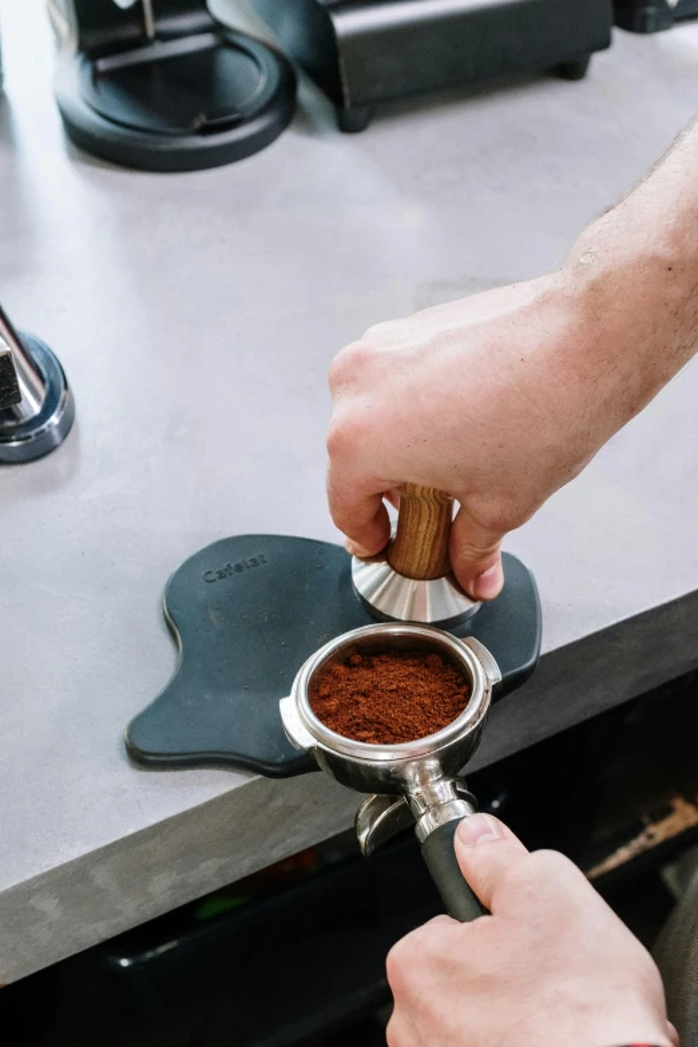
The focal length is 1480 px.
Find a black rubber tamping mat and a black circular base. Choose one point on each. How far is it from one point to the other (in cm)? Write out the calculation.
Black rubber tamping mat: at (270, 643), depth ~ 64.1 cm
Black circular base: at (177, 102), depth ~ 90.7 cm
Difference across the image ~ 31.8 cm
Depth difference = 90.7 - 64.1 = 26.6 cm
Total distance = sqrt(difference across the image**2 + depth difference**2) = sqrt(31.8**2 + 26.6**2) = 41.5 cm
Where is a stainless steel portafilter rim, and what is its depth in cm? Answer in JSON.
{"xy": [399, 638], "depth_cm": 60.9}
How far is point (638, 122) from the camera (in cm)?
95.7
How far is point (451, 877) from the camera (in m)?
0.541
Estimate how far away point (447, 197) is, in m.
0.893
